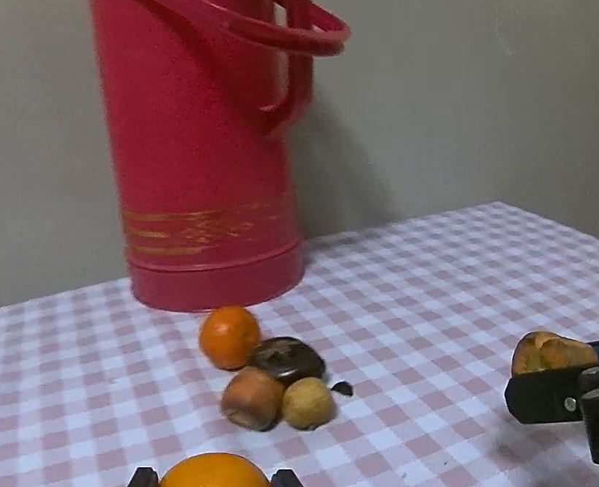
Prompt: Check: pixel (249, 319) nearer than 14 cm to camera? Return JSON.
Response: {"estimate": false}

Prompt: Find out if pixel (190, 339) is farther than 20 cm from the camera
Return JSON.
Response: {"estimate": true}

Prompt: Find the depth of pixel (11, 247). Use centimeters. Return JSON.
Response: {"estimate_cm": 48.1}

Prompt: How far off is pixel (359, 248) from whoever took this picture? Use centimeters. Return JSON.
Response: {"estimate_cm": 54.3}

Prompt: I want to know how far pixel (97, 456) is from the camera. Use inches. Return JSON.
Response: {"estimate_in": 10.0}

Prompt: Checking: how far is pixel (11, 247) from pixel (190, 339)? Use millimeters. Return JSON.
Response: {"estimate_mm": 236}

